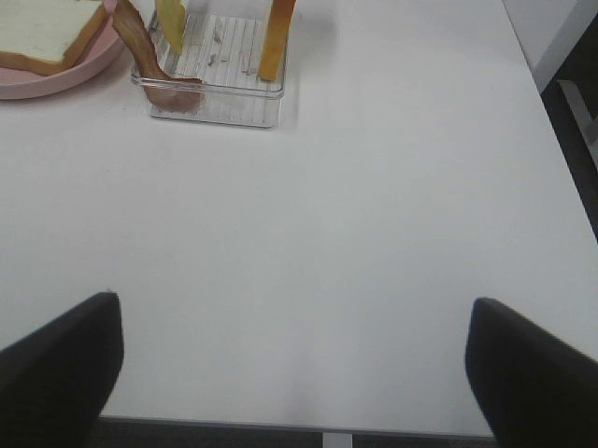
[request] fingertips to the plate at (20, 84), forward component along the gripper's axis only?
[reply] 32.5 cm
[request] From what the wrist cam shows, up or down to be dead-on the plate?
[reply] Up
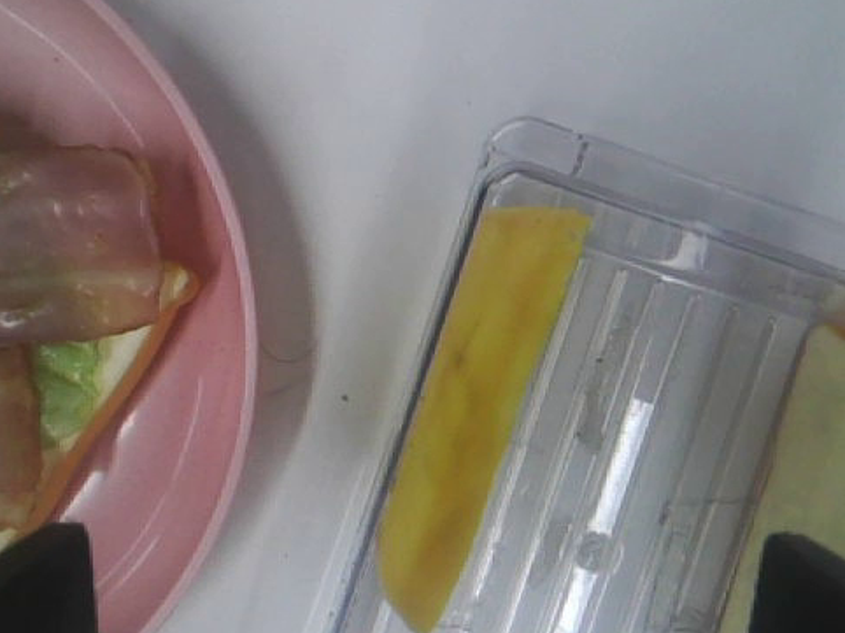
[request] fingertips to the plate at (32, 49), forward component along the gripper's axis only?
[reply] 13.1 cm
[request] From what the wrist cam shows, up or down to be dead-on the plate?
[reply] Up
